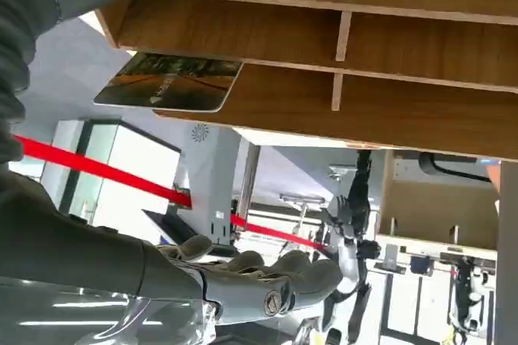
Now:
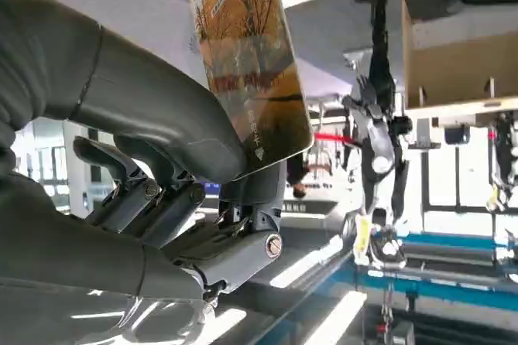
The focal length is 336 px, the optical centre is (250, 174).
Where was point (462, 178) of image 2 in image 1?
[422, 308]
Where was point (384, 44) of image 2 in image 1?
[366, 171]
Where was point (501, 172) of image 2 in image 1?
[458, 313]
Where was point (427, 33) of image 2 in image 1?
[406, 169]
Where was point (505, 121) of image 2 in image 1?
[466, 263]
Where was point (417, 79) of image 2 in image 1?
[391, 209]
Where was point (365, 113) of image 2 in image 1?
[338, 230]
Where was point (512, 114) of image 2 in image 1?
[473, 260]
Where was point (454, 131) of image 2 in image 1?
[419, 261]
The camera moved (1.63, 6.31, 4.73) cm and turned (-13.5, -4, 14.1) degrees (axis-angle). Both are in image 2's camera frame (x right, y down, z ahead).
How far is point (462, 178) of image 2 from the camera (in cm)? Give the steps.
Same point in image 1: (422, 308)
Lens distortion: small
Corrected for the turn = (422, 308) rotated by (13.5, 4, -14.1) degrees = (461, 180)
Disparity in y = 180 − 178 = 2 px, too small to triangulate
Depth ≈ 685.5 cm
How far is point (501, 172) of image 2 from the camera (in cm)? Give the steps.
Same point in image 1: (458, 313)
Lens distortion: small
Corrected for the turn = (458, 313) rotated by (13.5, 4, -14.1) degrees = (499, 176)
Disparity in y = 176 − 172 = 4 px, too small to triangulate
Depth ≈ 347.9 cm
